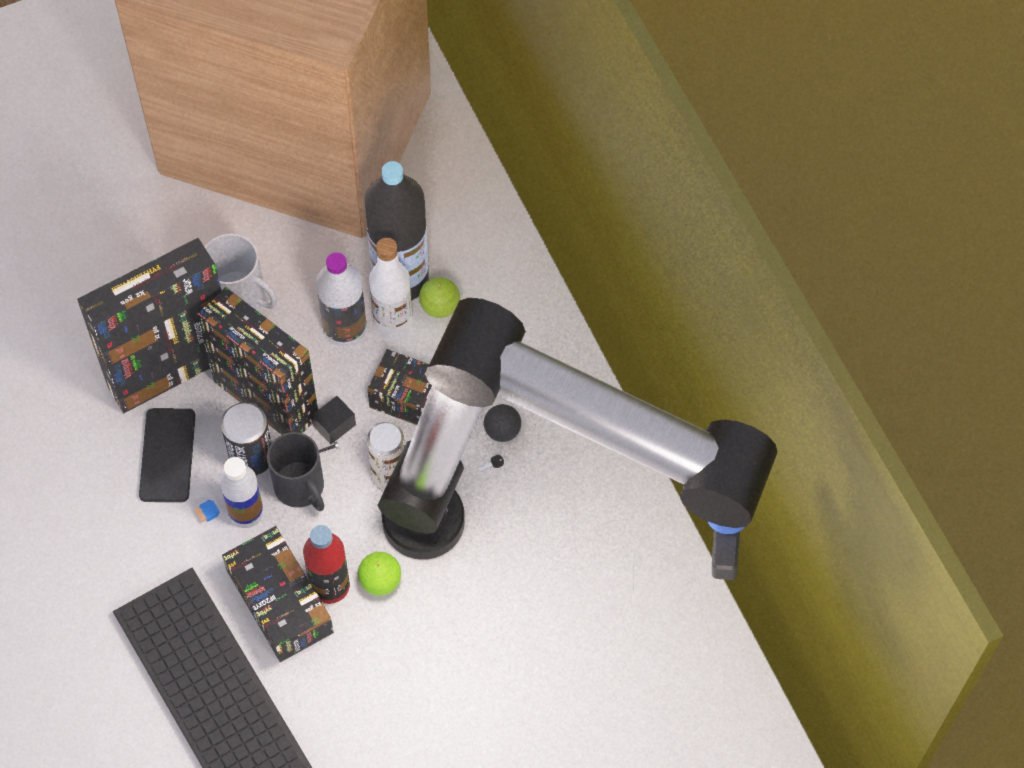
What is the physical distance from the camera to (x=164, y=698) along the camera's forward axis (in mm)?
3099

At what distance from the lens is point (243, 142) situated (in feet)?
10.910

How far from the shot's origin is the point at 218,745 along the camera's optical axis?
120.68 inches

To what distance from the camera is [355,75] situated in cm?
310.1

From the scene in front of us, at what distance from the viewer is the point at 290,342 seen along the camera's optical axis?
10.266 feet

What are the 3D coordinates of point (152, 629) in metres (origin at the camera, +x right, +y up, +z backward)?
(-0.513, -0.351, -3.142)

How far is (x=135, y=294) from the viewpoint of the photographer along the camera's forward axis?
3.092 meters

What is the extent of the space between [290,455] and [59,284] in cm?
48.6

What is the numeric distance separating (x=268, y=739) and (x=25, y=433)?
619 mm

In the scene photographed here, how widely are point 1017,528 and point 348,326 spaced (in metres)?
1.486

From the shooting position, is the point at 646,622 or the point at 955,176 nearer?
the point at 646,622

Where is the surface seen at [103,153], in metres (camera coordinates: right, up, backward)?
(-0.655, 0.369, -3.526)

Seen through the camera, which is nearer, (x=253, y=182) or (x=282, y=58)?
(x=282, y=58)

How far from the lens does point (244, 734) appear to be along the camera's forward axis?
3.073 metres

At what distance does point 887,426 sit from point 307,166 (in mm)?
1426

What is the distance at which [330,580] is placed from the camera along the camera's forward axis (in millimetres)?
3102

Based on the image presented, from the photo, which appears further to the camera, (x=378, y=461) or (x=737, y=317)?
(x=378, y=461)
